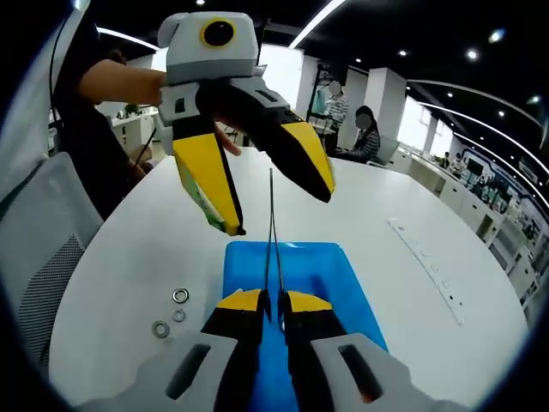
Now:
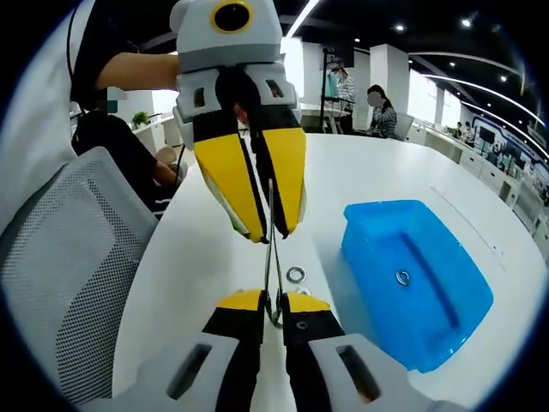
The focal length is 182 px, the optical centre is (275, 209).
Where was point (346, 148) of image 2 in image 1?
hidden
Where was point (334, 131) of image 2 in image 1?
hidden
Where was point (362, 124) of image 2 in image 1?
[348, 143]
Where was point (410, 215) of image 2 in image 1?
[326, 257]
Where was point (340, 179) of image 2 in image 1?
[275, 204]
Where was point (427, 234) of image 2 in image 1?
[340, 284]
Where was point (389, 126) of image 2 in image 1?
[372, 149]
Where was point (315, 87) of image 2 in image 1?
[305, 102]
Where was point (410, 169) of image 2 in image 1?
[370, 198]
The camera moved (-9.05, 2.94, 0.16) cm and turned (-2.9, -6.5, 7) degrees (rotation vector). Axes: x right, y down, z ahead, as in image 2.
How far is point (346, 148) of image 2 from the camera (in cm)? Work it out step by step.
Match in image 1: hidden, so can't triangulate
Estimated depth ≈ 50.8 cm
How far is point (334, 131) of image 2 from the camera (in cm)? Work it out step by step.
Match in image 1: hidden, so can't triangulate
Estimated depth ≈ 206.8 cm
